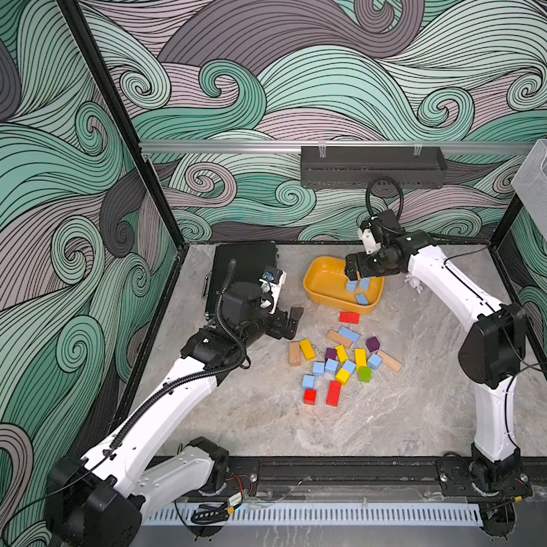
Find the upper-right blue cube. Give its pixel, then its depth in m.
(375, 361), 0.913 m
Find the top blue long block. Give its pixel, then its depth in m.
(349, 333), 0.980 m
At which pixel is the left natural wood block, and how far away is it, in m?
(295, 349), 0.934 m
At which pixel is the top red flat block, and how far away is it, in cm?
(345, 317), 103.9 cm
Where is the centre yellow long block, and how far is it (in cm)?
(360, 357), 93.3 cm
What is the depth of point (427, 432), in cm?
81.8
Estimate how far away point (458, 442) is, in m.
0.800
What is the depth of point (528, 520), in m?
0.703
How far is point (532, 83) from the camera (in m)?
0.852
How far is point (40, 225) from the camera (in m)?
0.662
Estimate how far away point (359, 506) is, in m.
0.715
